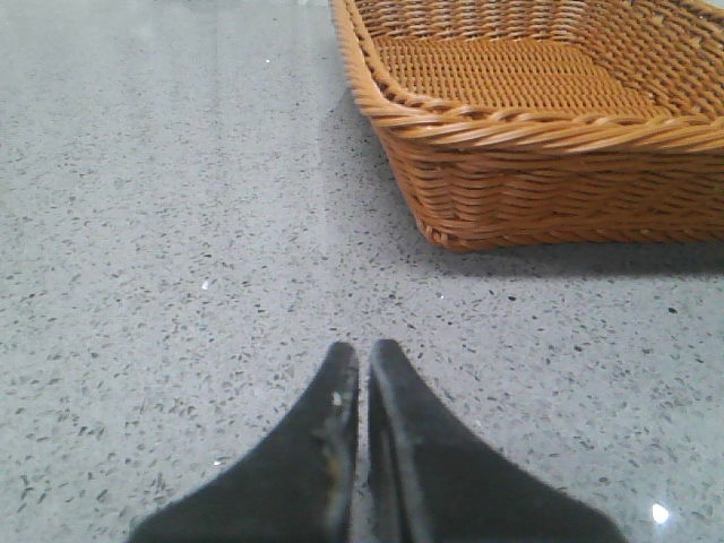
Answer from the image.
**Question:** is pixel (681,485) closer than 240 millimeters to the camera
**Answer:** yes

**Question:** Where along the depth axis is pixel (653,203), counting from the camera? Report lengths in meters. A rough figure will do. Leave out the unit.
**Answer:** 0.21

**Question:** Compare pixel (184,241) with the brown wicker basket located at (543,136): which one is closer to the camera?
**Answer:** brown wicker basket located at (543,136)

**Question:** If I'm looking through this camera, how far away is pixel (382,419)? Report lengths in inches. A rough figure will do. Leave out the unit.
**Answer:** 3

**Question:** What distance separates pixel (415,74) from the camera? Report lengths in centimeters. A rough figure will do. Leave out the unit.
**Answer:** 38

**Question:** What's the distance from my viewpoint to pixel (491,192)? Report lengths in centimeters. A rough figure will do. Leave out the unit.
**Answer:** 20

